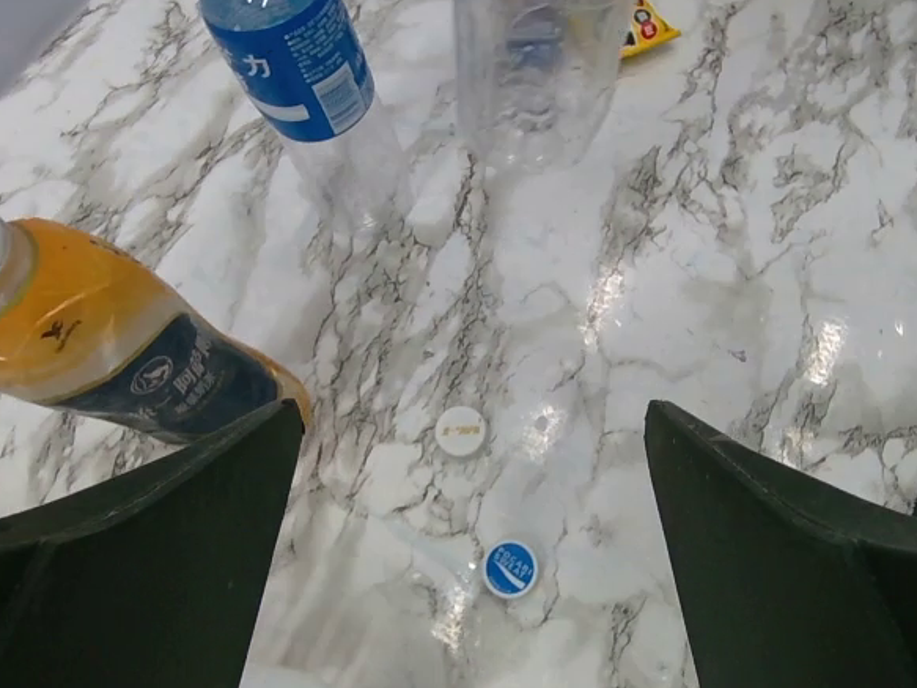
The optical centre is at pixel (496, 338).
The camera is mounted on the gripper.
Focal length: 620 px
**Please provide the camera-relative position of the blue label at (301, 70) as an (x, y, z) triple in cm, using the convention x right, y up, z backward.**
[-8.9, 12.2, -28.0]

